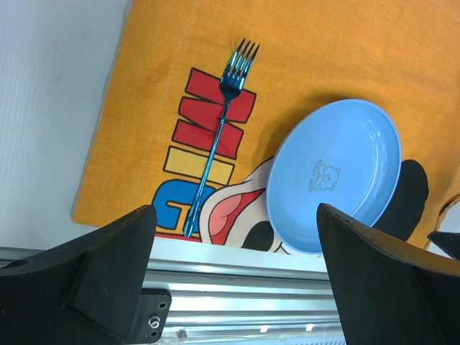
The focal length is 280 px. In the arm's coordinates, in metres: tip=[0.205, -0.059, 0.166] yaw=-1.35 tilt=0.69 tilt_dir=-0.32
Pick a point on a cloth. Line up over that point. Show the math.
Cloth: at (389, 54)
Where the gripper would land: (178, 151)
Offset right in the picture ~ 0.262 m
Offset up in the picture ~ 0.099 m
Picture right, in the arm's axes = (cos(yaw), sin(yaw)) = (cos(-1.35), sin(-1.35)) = (0.219, -0.976)
Picture up, in the arm's axes = (-sin(yaw), cos(yaw)) = (0.976, 0.219)
Move = offset right * picture right + offset up * picture up = 0.262 * (0.219, -0.976) + 0.099 * (0.976, 0.219) = (0.154, -0.234) m
New position = tip + move = (0.205, -0.059) + (0.154, -0.234) = (0.359, -0.293) m
Length of the move = sqrt(0.154**2 + (-0.234)**2) = 0.280 m
Lined up before the move (within 0.02 m)? 0.280 >= 0.02, so no
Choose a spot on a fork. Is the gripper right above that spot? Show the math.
Fork: at (232, 80)
Where the gripper would land: (178, 151)
Offset right in the picture ~ 0.057 m
Offset up in the picture ~ 0.068 m
Picture right, in the arm's axes = (cos(yaw), sin(yaw)) = (cos(-1.35), sin(-1.35)) = (0.219, -0.976)
Picture up, in the arm's axes = (-sin(yaw), cos(yaw)) = (0.976, 0.219)
Move = offset right * picture right + offset up * picture up = 0.057 * (0.219, -0.976) + 0.068 * (0.976, 0.219) = (0.079, -0.041) m
New position = tip + move = (0.205, -0.059) + (0.079, -0.041) = (0.284, -0.100) m
Length of the move = sqrt(0.079**2 + (-0.041)**2) = 0.089 m
Lined up (within 0.02 m)? 0.089 >= 0.02, so no
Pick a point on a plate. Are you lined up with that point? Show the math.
Plate: at (338, 159)
Where the gripper would land: (178, 151)
Offset right in the picture ~ 0.203 m
Offset up in the picture ~ -0.029 m
Picture right, in the arm's axes = (cos(yaw), sin(yaw)) = (cos(-1.35), sin(-1.35)) = (0.219, -0.976)
Picture up, in the arm's axes = (-sin(yaw), cos(yaw)) = (0.976, 0.219)
Move = offset right * picture right + offset up * picture up = 0.203 * (0.219, -0.976) + (-0.029) * (0.976, 0.219) = (0.016, -0.204) m
New position = tip + move = (0.205, -0.059) + (0.016, -0.204) = (0.221, -0.263) m
Length of the move = sqrt(0.016**2 + (-0.204)**2) = 0.205 m
Lined up (within 0.02 m)? 0.205 >= 0.02, so no
